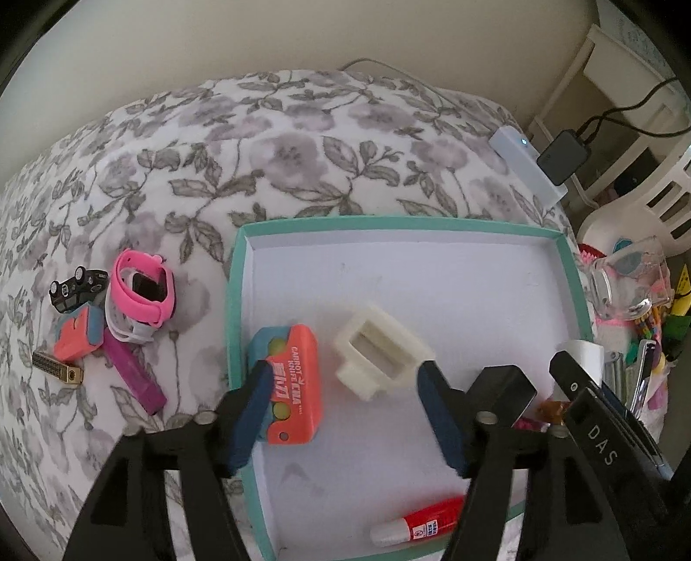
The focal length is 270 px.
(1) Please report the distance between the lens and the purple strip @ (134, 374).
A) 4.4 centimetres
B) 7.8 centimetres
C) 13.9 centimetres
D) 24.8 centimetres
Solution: C)
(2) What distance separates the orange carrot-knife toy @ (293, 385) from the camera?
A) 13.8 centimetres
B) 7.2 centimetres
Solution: A)
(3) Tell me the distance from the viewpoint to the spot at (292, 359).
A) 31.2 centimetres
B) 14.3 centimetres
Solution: B)
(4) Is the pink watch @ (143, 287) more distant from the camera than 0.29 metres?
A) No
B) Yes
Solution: A)
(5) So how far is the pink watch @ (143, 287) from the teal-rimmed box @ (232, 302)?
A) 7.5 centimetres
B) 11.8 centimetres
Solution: A)
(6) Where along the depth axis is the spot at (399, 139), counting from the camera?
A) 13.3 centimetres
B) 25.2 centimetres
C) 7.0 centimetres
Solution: B)
